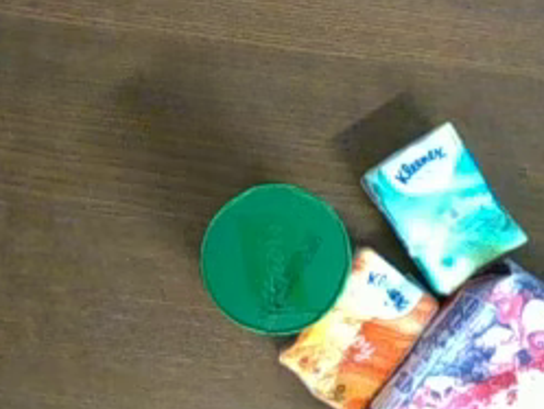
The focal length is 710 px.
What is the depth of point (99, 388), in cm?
39.4
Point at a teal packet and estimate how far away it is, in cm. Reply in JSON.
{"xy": [427, 187], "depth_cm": 36.1}
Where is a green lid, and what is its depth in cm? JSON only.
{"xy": [276, 248], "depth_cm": 30.9}
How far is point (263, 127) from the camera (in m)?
0.394
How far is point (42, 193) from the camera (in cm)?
39.7
